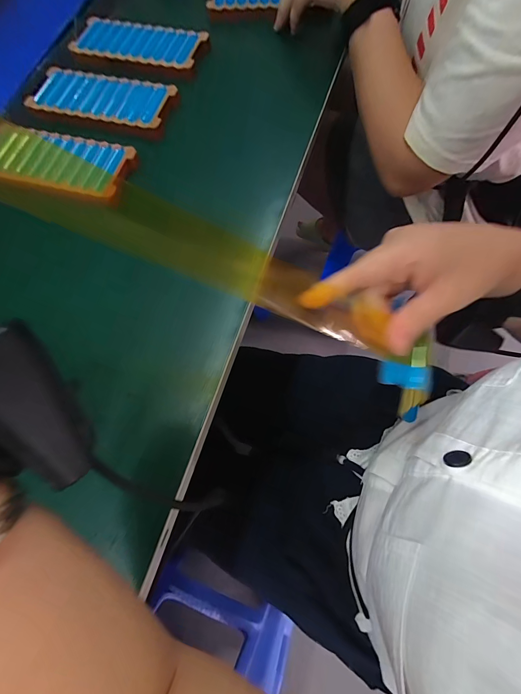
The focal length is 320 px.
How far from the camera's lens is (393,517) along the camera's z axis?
0.21 metres

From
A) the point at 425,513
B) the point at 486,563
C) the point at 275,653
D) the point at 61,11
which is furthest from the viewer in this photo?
the point at 61,11

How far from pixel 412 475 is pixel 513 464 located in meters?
0.06

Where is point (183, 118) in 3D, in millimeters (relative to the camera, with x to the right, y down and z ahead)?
(-96, -288, 417)

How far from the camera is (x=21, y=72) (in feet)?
3.22

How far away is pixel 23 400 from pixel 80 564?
82mm

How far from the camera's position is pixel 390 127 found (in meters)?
0.38

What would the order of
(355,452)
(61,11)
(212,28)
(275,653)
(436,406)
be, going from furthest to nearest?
(61,11), (275,653), (212,28), (355,452), (436,406)

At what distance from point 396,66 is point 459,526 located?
44.7cm

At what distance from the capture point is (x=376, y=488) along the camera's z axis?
285 millimetres

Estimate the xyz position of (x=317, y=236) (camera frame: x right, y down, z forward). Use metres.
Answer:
(0.189, -0.360, 1.067)

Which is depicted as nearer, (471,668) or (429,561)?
(471,668)

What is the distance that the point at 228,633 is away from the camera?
0.65 meters

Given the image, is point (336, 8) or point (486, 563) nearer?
point (486, 563)

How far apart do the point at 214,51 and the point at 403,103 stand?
0.866 ft

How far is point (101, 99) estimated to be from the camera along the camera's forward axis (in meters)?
0.40

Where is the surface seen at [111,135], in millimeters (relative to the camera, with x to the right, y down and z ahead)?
(-176, -250, 392)

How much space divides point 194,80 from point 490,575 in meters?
0.55

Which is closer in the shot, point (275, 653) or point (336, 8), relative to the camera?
point (336, 8)

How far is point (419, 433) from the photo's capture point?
0.960 feet

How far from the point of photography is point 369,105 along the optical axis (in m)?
0.38

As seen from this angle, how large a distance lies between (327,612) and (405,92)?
56.8cm

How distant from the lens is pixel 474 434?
7.91 inches
